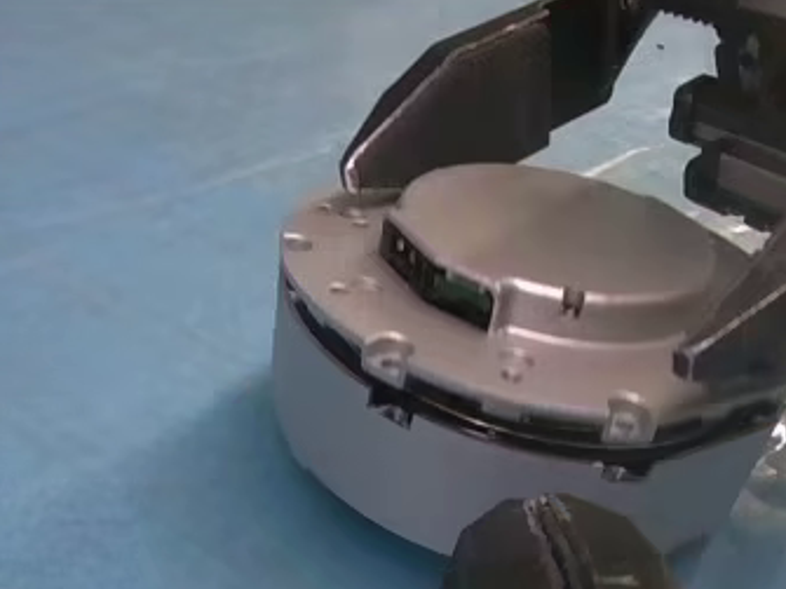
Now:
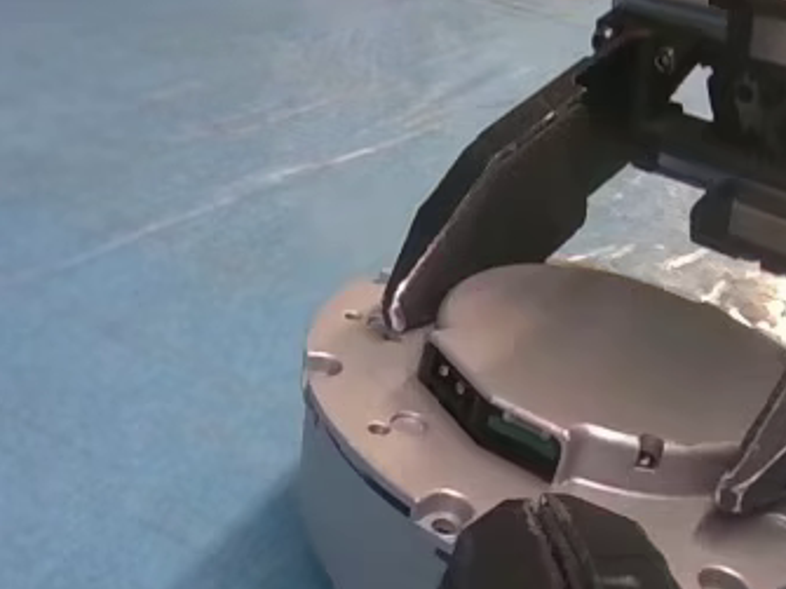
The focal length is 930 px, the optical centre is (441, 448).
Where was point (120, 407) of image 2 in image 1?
[233, 309]
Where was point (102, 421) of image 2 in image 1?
[217, 319]
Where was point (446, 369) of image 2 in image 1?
moved
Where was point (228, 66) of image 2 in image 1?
[321, 32]
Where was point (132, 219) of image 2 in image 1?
[238, 157]
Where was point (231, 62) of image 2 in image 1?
[323, 28]
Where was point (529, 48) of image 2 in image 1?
hidden
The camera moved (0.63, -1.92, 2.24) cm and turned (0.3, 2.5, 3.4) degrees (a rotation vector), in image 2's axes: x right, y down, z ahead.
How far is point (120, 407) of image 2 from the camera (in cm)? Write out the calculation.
In image 1: (233, 309)
Lens distortion: small
With the camera's turn undone = (233, 309) rotated by (-0.3, -2.5, -3.4) degrees = (182, 326)
Parallax in y = 326 − 407 = -81 px
Pixels from centre = 326 − 448 = -122 px
Depth = (focal length × move down − pixels from centre × move ahead) / parallax = (930 × (-1.92) − (-122) × 2.24) / (-81) = (-1785.6 − (-273.28)) / (-81) = -1512.32 / (-81) = 18.7 cm
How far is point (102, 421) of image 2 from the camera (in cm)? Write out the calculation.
In image 1: (217, 319)
Lens distortion: small
With the camera's turn undone = (217, 319) rotated by (-0.3, -2.5, -3.4) degrees = (167, 337)
Parallax in y = 337 − 421 = -84 px
Pixels from centre = 337 − 448 = -111 px
Depth = (focal length × move down − pixels from centre × move ahead) / parallax = (930 × (-1.92) − (-111) × 2.24) / (-84) = (-1785.6 − (-248.64)) / (-84) = -1536.96 / (-84) = 18.3 cm
